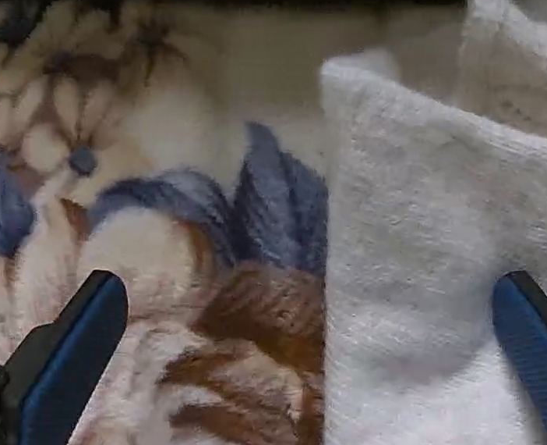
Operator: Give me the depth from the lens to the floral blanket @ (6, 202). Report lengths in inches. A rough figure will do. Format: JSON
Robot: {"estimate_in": 7}
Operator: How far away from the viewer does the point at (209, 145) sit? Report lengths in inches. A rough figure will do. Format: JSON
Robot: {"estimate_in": 6}
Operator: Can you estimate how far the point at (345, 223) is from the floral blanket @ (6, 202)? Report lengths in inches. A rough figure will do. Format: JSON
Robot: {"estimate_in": 5}
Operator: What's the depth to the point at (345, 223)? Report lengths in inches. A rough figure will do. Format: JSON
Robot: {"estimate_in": 4}
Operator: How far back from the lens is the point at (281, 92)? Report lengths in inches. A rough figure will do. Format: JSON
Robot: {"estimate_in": 6}
